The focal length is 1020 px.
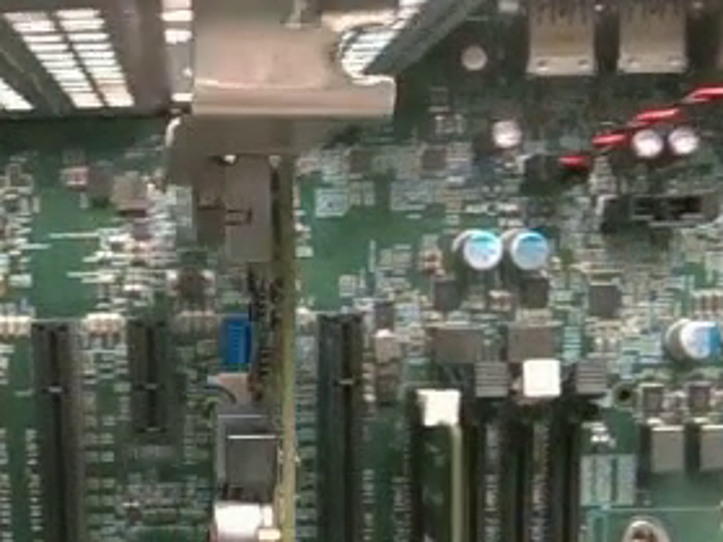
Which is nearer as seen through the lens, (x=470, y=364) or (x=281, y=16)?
(x=281, y=16)

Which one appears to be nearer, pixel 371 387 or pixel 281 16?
pixel 281 16

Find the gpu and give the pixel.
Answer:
[242,522]

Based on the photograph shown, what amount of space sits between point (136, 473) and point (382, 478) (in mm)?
54

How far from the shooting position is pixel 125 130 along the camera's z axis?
0.217 metres

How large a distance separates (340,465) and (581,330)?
2.37 inches

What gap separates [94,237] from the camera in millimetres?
216

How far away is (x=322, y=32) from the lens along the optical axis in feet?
0.408

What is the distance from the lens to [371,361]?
0.743 ft

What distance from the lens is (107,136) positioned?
21.7 cm

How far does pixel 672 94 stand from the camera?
232mm

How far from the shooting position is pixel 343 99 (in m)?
0.124

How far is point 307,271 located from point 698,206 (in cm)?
8.1

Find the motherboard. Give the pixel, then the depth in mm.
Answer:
(641,341), 236 mm

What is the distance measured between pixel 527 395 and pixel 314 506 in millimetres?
51

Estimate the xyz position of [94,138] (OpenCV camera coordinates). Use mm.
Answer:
(-57, -28, 216)

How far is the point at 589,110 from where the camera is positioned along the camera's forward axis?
0.232 m

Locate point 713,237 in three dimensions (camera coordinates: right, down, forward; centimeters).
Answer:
(7.4, -0.6, 23.8)

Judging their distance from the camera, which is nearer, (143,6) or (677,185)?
(143,6)
